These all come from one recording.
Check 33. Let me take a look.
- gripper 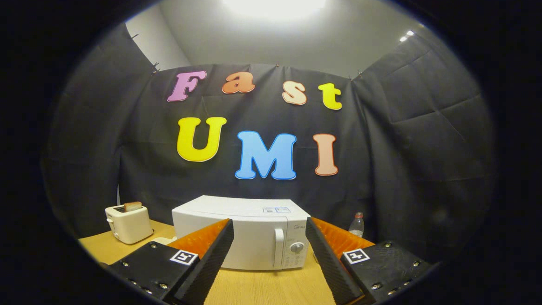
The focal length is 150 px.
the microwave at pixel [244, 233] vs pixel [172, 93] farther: pixel [172, 93]
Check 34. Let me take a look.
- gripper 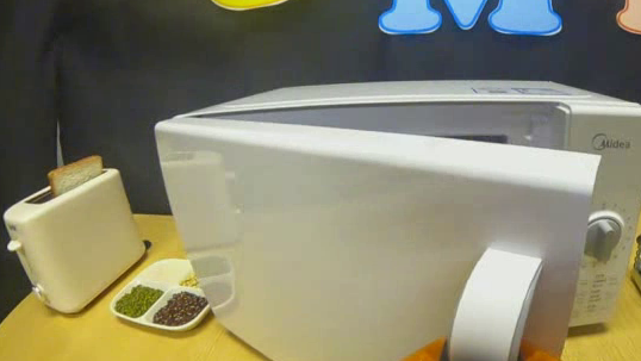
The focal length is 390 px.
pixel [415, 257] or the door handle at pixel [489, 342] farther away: pixel [415, 257]
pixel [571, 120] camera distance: 21.7 cm
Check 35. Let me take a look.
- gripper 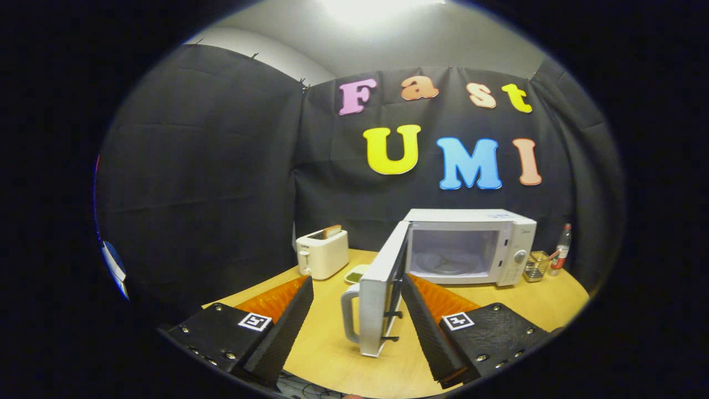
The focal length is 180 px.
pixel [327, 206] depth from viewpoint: 100.1 cm
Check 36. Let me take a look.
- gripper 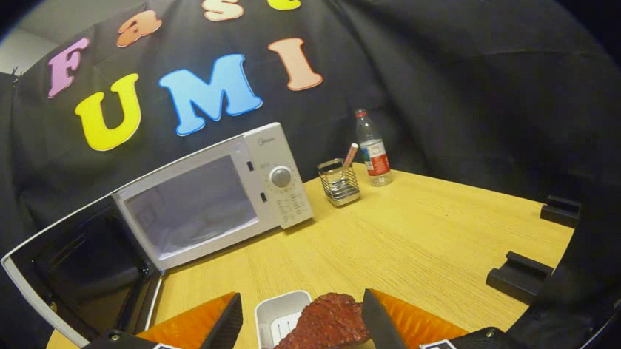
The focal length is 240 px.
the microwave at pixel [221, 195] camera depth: 57.5 cm
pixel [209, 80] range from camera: 82.3 cm
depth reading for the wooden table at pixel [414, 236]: 35.2 cm
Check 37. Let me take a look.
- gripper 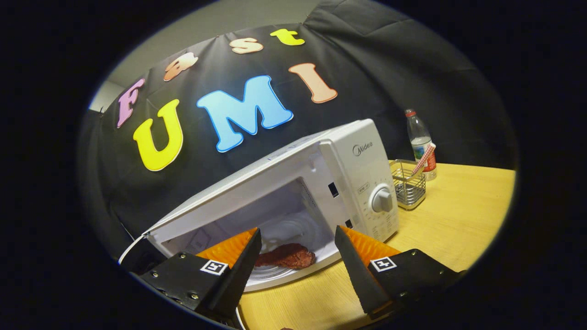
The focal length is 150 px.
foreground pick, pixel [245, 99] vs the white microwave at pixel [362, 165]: the white microwave at pixel [362, 165]
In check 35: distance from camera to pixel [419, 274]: 52.2 cm
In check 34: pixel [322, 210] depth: 17.5 cm
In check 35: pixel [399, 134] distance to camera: 88.6 cm
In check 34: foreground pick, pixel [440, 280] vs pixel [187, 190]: pixel [440, 280]
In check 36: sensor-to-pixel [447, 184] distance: 48.2 cm
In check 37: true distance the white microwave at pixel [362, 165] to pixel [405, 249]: 20.0 cm
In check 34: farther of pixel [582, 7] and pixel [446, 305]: pixel [582, 7]
